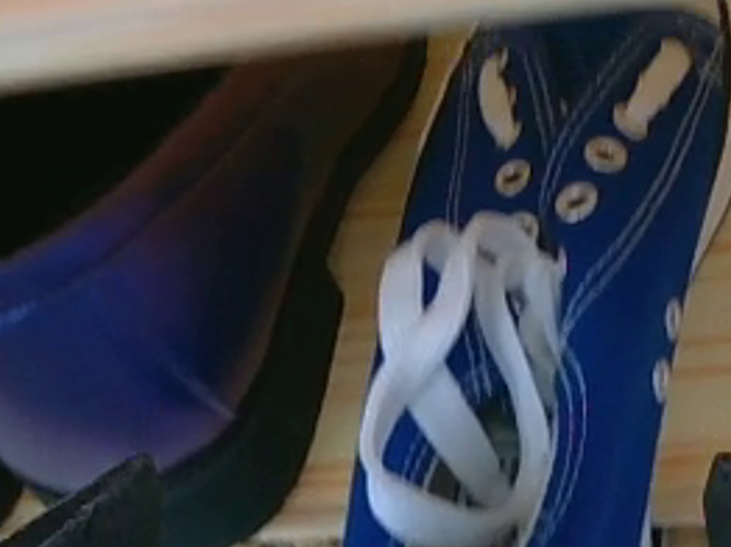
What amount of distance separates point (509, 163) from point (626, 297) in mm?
52

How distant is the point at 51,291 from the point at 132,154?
0.135 feet

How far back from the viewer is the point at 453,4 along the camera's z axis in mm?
128

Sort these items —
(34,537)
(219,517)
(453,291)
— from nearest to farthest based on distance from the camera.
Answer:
1. (34,537)
2. (453,291)
3. (219,517)

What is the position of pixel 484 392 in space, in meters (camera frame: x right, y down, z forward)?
(0.024, 0.024, 0.220)

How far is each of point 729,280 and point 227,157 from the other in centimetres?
13.7

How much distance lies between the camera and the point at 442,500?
213mm

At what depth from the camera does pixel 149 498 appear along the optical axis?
14.3 centimetres

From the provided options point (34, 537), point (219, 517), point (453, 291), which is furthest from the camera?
point (219, 517)

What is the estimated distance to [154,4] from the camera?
5.64 inches

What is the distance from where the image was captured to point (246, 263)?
0.854 ft

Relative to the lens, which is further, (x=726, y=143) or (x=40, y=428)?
(x=726, y=143)

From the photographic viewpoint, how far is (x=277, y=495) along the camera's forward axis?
11.00 inches

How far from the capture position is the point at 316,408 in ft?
0.96

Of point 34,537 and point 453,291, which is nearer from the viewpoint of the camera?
point 34,537

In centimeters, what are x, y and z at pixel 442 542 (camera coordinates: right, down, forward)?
(1.4, 4.9, 19.8)

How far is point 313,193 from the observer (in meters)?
0.29

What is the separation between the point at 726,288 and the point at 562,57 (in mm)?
76

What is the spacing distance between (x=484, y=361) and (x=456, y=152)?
79 mm

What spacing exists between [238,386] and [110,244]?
0.05 m

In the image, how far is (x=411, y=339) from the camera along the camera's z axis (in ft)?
0.71

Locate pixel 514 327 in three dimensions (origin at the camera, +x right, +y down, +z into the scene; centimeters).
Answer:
(3.1, 1.1, 22.2)

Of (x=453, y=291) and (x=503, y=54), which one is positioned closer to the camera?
(x=453, y=291)
